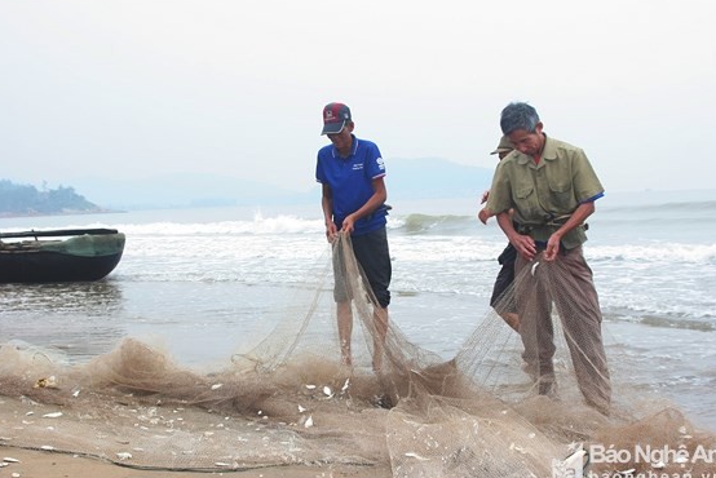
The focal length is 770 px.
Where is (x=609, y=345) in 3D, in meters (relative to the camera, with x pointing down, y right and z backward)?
(0.54, 1.28, -3.88)

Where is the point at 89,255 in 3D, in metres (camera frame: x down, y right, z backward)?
(0.28, -4.70, -13.40)

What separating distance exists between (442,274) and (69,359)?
821 cm

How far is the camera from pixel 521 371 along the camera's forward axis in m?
3.96

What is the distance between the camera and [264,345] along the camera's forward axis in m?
4.59

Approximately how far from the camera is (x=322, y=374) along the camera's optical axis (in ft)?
14.2

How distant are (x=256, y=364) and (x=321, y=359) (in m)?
0.39

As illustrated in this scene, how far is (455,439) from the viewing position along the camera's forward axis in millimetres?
2999

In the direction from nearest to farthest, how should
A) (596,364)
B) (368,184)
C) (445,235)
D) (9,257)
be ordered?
1. (596,364)
2. (368,184)
3. (9,257)
4. (445,235)

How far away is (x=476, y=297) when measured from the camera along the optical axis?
9924 mm

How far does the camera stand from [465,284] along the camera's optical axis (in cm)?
1137

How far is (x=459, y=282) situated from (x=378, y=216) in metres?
7.03

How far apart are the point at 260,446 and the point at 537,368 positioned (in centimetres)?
146

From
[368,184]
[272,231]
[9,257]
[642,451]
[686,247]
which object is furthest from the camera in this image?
[272,231]

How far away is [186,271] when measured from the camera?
51.5 ft

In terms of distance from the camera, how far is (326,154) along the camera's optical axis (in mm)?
4941

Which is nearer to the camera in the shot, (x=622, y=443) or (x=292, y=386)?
(x=622, y=443)

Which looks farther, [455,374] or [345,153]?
[345,153]

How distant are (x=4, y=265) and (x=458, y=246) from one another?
35.1 feet

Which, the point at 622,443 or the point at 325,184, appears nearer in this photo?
the point at 622,443

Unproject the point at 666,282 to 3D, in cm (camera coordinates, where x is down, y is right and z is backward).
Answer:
(61, 435, -1080)

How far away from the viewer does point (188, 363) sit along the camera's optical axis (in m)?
5.09

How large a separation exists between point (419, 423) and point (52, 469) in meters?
1.51
